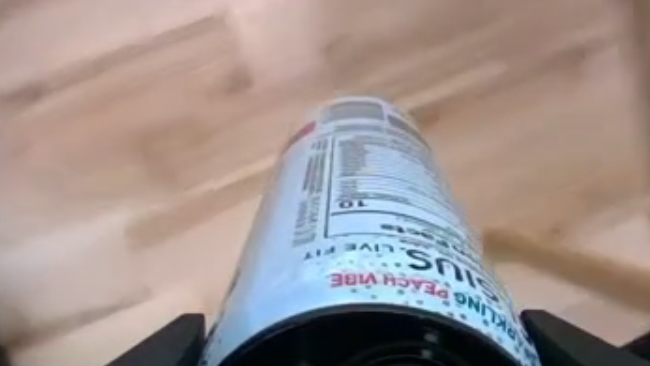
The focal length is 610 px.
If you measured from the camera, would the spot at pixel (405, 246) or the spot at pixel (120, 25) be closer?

the spot at pixel (405, 246)

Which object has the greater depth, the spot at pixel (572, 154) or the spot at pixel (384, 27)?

the spot at pixel (572, 154)

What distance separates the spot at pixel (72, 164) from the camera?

around 32.0 centimetres

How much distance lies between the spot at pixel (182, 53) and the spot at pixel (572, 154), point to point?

around 27.1 centimetres

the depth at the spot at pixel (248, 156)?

around 35.0 centimetres

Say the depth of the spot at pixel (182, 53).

around 33.0 centimetres

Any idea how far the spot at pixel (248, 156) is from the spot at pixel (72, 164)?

around 9.5 centimetres

